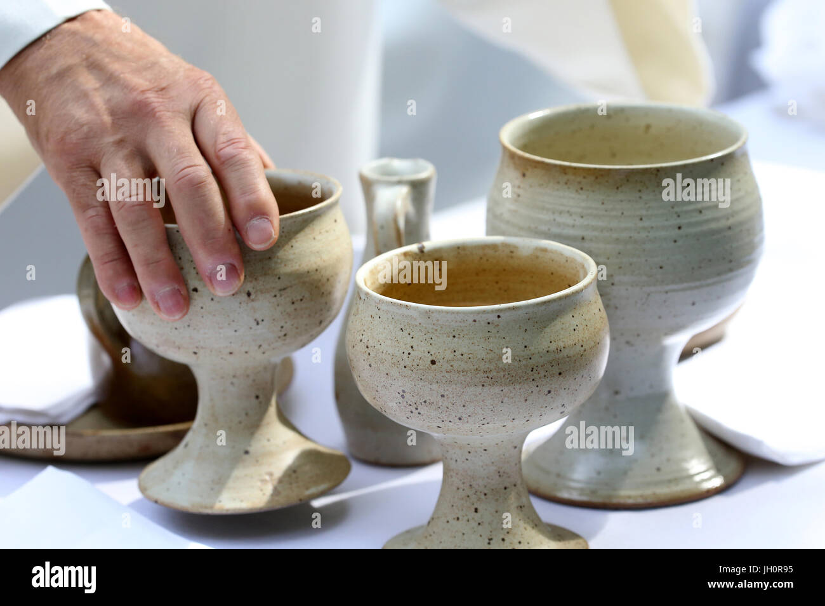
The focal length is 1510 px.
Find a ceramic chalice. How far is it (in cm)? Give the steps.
Pixel: (648, 278)
Opposite edges: (629, 107), (645, 506)
Span in pixels = √((645 − 629)² + (506 − 107)²) = 399 px
True span ≈ 21.0 cm
Depth = focal length × true span ÷ span in pixels = 1510 × 21.0 ÷ 399 = 79.5 cm
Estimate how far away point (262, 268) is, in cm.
74.6
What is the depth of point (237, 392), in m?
0.81
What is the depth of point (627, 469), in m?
0.81
